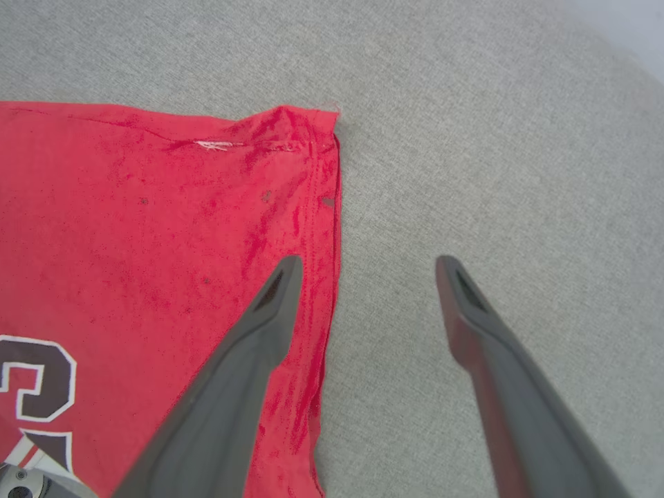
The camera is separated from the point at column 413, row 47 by 22.9 centimetres.
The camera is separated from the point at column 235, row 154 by 21.3 centimetres.
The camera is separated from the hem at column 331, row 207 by 21.4 centimetres.
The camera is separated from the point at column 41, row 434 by 19.8 centimetres.
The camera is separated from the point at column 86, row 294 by 20.5 centimetres.
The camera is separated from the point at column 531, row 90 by 23.6 centimetres.
